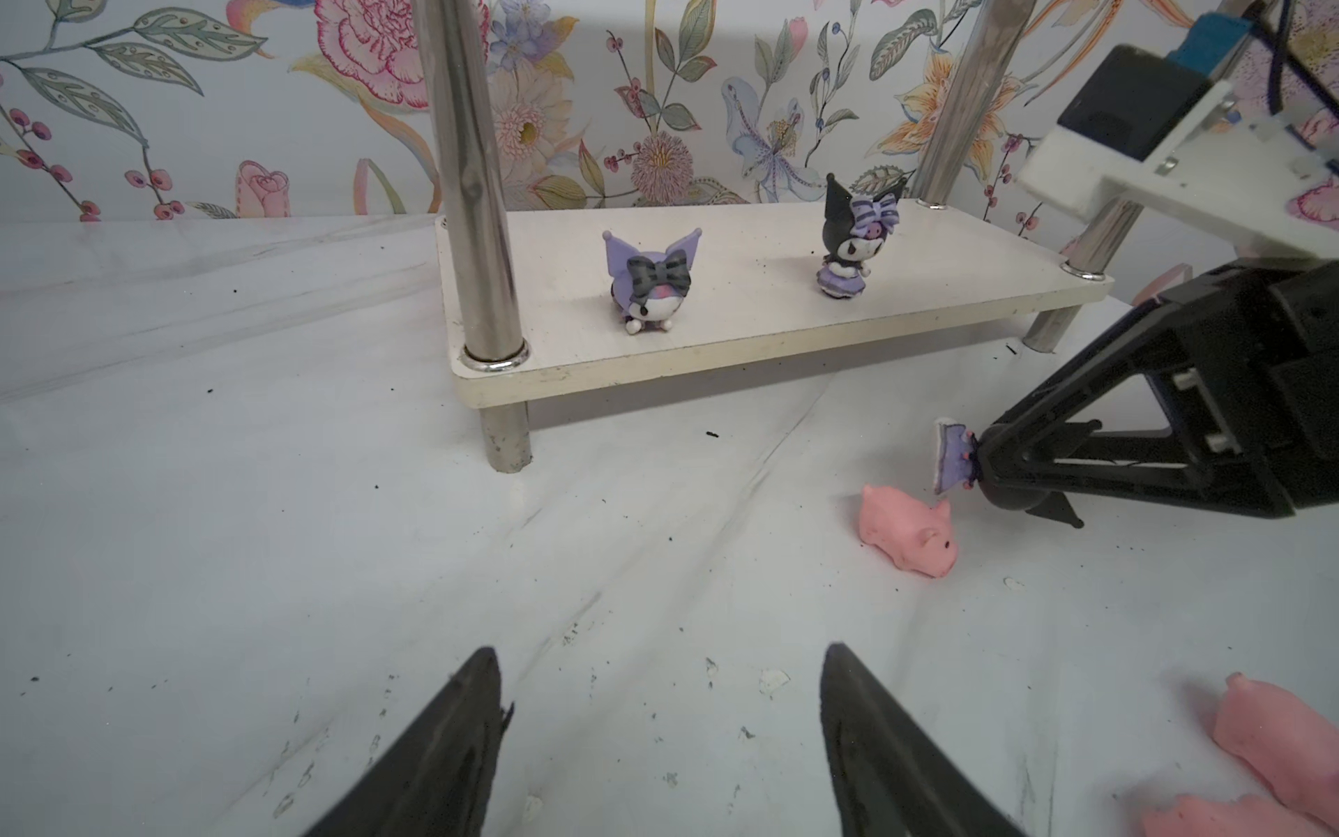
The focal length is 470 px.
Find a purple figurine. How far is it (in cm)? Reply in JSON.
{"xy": [653, 280], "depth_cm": 21.5}
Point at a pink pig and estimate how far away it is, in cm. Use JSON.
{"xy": [904, 527], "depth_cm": 22.3}
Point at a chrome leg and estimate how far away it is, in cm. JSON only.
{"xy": [504, 420], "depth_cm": 23.1}
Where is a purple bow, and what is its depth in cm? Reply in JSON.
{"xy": [872, 213], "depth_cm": 26.1}
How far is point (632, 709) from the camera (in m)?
0.17
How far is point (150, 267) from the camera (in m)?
0.37
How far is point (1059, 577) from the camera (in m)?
0.24
